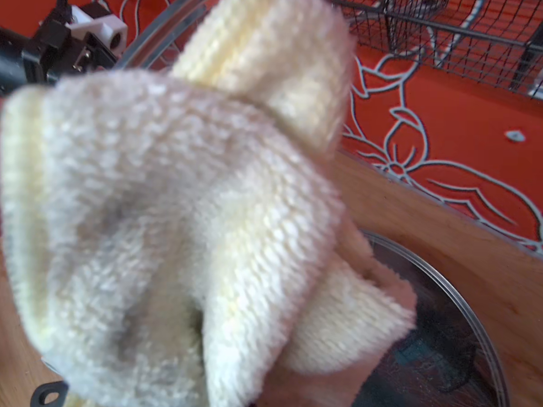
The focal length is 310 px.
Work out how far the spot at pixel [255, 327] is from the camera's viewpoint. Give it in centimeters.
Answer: 6.6cm
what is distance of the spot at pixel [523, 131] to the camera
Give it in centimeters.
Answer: 46.3cm
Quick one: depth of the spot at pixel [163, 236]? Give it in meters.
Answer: 0.061m
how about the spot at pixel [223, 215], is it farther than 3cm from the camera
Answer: Yes
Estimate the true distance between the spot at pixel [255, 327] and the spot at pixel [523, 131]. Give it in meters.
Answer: 0.520m
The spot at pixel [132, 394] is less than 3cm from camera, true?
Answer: No
